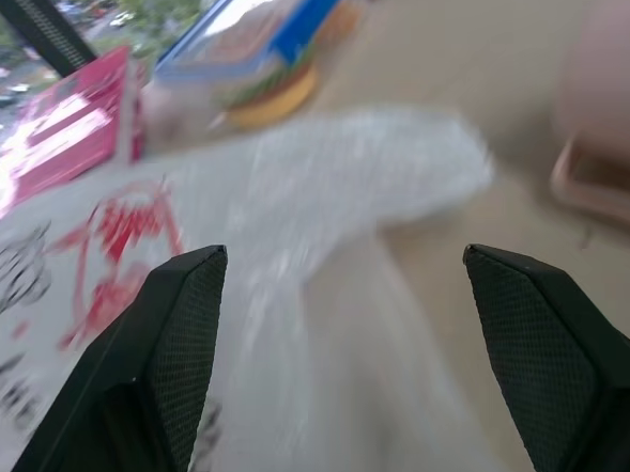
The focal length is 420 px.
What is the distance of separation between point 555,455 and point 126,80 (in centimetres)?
42.0

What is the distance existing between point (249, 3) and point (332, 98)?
0.119m

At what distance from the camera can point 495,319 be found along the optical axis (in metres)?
0.088

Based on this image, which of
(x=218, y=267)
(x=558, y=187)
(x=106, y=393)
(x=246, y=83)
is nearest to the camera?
(x=106, y=393)

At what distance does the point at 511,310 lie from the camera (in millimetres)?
81

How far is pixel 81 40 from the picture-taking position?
2.375ft

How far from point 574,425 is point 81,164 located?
301 mm

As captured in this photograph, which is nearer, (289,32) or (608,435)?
(608,435)

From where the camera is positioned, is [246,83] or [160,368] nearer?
[160,368]

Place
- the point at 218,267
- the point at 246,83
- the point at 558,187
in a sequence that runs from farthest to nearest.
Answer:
the point at 246,83
the point at 558,187
the point at 218,267

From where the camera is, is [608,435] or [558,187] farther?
[558,187]

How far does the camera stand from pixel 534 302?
0.239 ft

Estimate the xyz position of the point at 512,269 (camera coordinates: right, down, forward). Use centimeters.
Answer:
(3.8, 0.7, 8.1)

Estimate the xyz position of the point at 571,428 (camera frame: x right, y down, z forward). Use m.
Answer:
(0.039, 0.030, 0.064)

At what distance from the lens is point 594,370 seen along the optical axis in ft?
0.199

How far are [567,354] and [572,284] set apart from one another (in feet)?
0.047

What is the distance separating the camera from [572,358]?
6.4 centimetres

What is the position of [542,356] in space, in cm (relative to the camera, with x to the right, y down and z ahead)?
(3.9, 2.0, 7.1)

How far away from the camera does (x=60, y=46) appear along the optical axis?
0.725 metres

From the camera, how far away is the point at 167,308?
0.067 m

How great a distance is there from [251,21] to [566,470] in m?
0.346

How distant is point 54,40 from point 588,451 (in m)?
0.899

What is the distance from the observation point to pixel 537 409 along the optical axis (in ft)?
0.239
